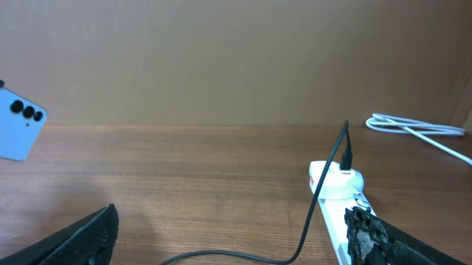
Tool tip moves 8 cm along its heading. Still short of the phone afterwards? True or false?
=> True.
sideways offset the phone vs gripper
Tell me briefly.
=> Taken left-right from the claw, the phone is located 24.3 cm to the left.
